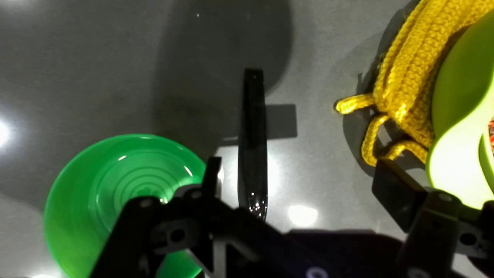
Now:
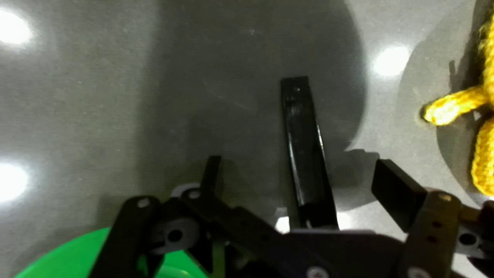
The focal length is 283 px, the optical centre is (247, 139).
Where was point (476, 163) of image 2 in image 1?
[364, 142]
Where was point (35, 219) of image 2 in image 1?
[73, 136]
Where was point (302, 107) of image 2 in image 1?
[255, 89]
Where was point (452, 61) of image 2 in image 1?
[360, 74]
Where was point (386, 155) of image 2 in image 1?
[308, 130]
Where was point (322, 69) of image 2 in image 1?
[272, 66]
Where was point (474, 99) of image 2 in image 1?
[367, 100]
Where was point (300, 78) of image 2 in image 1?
[257, 71]
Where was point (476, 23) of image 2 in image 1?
[380, 51]
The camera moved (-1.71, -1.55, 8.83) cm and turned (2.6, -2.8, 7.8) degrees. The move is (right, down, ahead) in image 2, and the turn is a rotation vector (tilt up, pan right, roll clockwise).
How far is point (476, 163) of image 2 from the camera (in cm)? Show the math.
Same point in image 1: (364, 142)
Lens distortion: small
Without the rotation = (364, 142) rotated by (-2.6, 2.8, -7.8) degrees = (381, 138)
Parallax in x = 381 − 476 = -95 px
Pixels from centre = 381 − 247 = 134 px
Depth = (focal length × move right − pixels from centre × move ahead) / parallax = (283 × (-1.71) − 134 × 8.83) / (-95) = (-483.93 − 1183.22) / (-95) = -1667.15 / (-95) = 17.5 cm
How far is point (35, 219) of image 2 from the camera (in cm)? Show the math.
Same point in image 1: (73, 136)
Lens distortion: small
Without the rotation = (73, 136) rotated by (-2.6, 2.8, -7.8) degrees = (93, 171)
Parallax in x = 93 − 35 = 58 px
Pixels from centre = 93 − 247 = -154 px
Depth = (focal length × move right − pixels from centre × move ahead) / parallax = (283 × (-1.71) − (-154) × 8.83) / 58 = (-483.93 − (-1359.82)) / 58 = 875.89 / 58 = 15.1 cm
